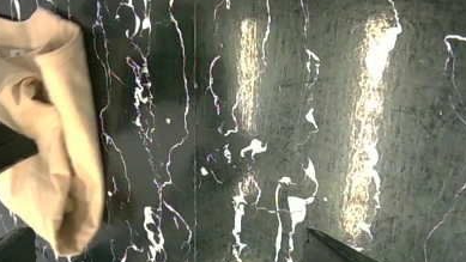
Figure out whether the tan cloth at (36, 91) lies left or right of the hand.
Left.

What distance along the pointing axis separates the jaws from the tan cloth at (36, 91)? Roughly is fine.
About 0.27 m.

